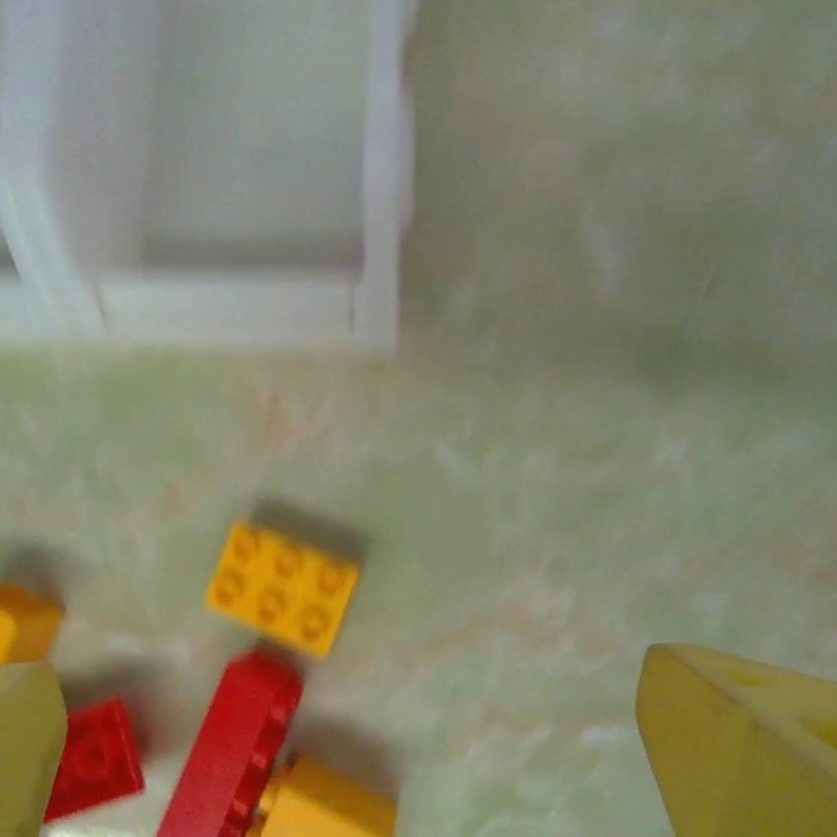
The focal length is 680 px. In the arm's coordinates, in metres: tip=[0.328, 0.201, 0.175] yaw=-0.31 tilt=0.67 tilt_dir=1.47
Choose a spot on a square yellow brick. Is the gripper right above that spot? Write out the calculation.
Square yellow brick: pixel (283, 588)
Going straight down, the gripper lands at: (420, 611)
Gap right in the image ≈ -0.046 m
Gap up in the image ≈ 0.010 m
Image right, in the arm's axes = (cos(yaw), sin(yaw)) = (cos(-0.31), sin(-0.31)) = (0.952, -0.305)
Image up, in the arm's axes = (-sin(yaw), cos(yaw)) = (0.305, 0.952)
Move = gap right × image right + gap up × image up = -0.046 × (0.952, -0.305) + 0.010 × (0.305, 0.952) = (-0.041, 0.024) m
New position = tip + move = (0.328, 0.201) + (-0.041, 0.024) = (0.287, 0.225) m
Distance to move = √((-0.041)² + 0.024²) = 0.048 m
Lined up (within 0.02 m)? 0.048 ≥ 0.02, so no
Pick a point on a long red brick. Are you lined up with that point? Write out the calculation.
Long red brick: pixel (229, 747)
Going straight down, the gripper lands at: (420, 611)
Gap right in the image ≈ -0.062 m
Gap up in the image ≈ -0.040 m
Image right, in the arm's axes = (cos(yaw), sin(yaw)) = (cos(-0.31), sin(-0.31)) = (0.952, -0.305)
Image up, in the arm's axes = (-sin(yaw), cos(yaw)) = (0.305, 0.952)
Move = gap right × image right + gap up × image up = -0.062 × (0.952, -0.305) + (-0.040) × (0.305, 0.952) = (-0.071, -0.019) m
New position = tip + move = (0.328, 0.201) + (-0.071, -0.019) = (0.257, 0.182) m
Distance to move = √((-0.071)² + (-0.019)²) = 0.073 m
Lined up (within 0.02 m)? 0.073 ≥ 0.02, so no
